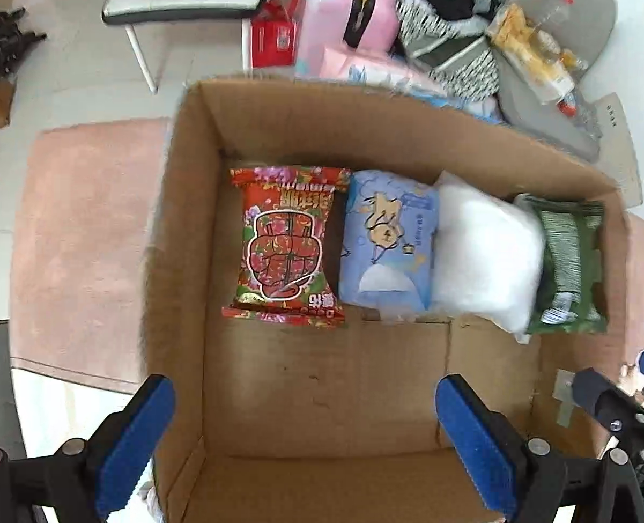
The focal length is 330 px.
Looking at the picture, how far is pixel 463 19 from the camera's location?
2.154 ft

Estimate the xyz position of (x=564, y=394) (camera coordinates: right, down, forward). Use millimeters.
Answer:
(237, 122, 235)

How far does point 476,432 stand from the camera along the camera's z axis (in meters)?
0.075

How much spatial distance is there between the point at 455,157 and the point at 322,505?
0.258m

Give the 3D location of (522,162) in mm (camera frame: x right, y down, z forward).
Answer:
(150, -76, 207)

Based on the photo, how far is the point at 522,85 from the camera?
683 mm

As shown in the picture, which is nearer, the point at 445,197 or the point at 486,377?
the point at 445,197

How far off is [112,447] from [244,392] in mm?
185

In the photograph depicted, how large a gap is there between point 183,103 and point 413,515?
28.0 centimetres

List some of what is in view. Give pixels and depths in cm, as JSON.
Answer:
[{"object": "open cardboard box", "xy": [189, 250], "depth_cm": 18.6}, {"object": "white pillow-like pack", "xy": [484, 250], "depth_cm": 22.0}, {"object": "green pack", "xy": [569, 266], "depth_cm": 21.2}, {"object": "red printed snack pack", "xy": [285, 250], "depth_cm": 21.6}]

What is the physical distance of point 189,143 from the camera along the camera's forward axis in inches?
6.36

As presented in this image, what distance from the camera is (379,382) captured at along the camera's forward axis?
25.5 centimetres

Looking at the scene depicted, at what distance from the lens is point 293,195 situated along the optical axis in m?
0.221

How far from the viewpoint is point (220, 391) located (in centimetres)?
23.2

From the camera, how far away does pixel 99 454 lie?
55mm

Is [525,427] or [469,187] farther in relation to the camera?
[525,427]

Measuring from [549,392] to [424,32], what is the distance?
2.634ft

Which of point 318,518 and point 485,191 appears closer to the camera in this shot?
point 318,518
